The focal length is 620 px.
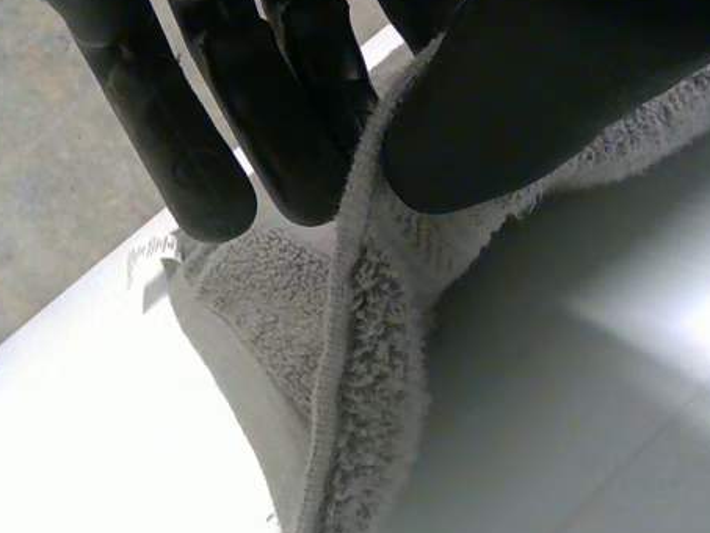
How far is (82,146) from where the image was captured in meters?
0.566

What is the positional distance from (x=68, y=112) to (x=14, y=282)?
16.7cm

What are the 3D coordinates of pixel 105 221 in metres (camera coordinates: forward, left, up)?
(0.592, 0.237, 0.043)

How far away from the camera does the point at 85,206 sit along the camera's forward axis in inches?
22.94

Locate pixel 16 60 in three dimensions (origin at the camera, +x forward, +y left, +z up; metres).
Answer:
(0.528, 0.291, 0.178)

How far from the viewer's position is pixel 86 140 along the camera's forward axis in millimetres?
566

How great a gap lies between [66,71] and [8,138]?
78 millimetres

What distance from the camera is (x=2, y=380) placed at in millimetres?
496

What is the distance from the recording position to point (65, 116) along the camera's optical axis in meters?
0.554

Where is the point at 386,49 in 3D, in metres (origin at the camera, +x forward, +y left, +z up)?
(0.563, -0.029, 0.203)

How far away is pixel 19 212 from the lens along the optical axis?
565 mm

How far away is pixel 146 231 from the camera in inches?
22.93

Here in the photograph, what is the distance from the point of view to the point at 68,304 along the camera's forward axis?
545 mm

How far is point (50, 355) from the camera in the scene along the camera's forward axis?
471 millimetres
